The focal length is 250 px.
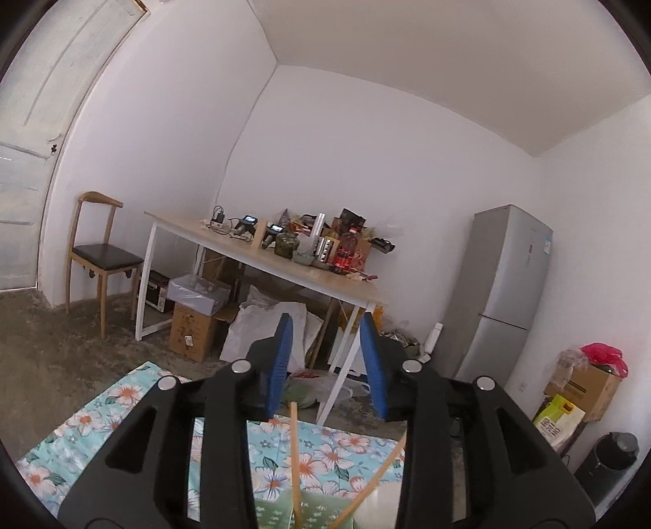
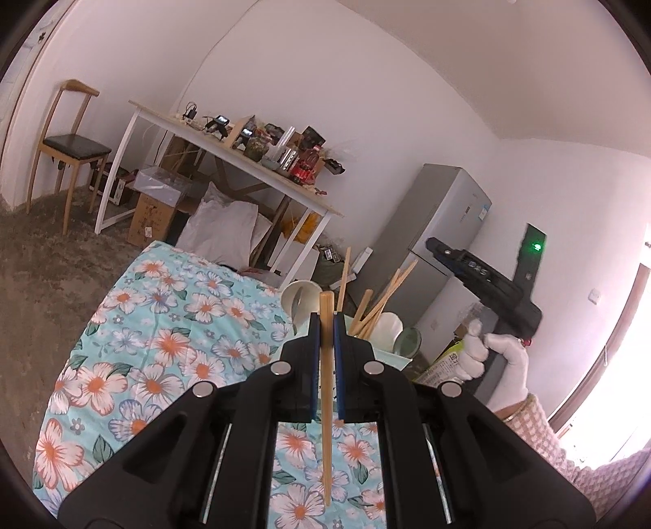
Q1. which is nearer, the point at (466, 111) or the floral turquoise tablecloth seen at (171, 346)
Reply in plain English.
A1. It's the floral turquoise tablecloth seen at (171, 346).

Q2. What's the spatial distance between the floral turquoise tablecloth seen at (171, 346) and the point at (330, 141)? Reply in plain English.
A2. The distance is about 2.30m.

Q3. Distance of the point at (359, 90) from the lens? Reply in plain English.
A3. 2.06m.

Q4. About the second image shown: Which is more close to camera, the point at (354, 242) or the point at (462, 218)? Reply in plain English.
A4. The point at (462, 218).

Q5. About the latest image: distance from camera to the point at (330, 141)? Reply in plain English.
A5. Looks like 2.19m.

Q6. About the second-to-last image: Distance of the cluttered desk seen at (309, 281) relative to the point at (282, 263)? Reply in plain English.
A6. Roughly 0.17m.

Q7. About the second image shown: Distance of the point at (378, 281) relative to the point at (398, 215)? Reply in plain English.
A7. Just about 0.72m.

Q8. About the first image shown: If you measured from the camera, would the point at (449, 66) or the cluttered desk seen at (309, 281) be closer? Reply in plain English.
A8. The cluttered desk seen at (309, 281) is closest.

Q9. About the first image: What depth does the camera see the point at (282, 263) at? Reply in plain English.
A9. Looks like 1.07m.

